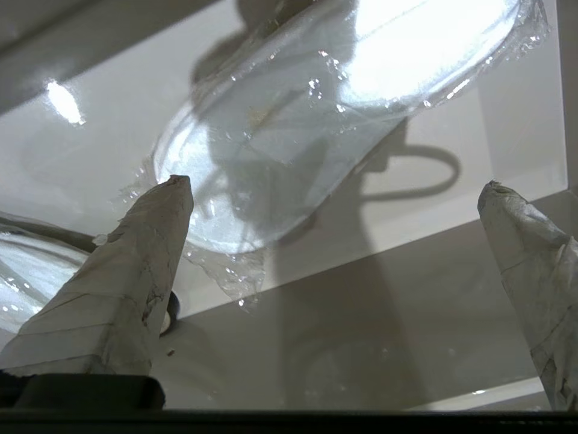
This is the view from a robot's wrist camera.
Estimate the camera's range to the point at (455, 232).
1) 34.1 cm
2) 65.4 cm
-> 1)
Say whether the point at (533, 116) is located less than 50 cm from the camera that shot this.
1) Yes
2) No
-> 1)
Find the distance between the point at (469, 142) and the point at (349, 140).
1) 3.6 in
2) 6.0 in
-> 1)
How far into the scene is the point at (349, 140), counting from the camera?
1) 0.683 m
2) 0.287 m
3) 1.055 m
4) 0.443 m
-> 2)
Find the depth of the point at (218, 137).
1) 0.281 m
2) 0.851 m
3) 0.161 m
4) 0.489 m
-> 1)
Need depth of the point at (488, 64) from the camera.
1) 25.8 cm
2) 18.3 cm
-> 1)
